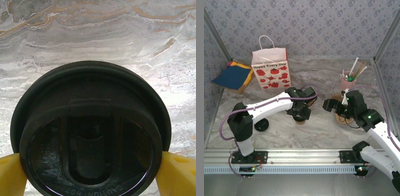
> wrist cam: the black lid @ (90, 133) above or below the jaws' center line, how far
up by 1.0 inches
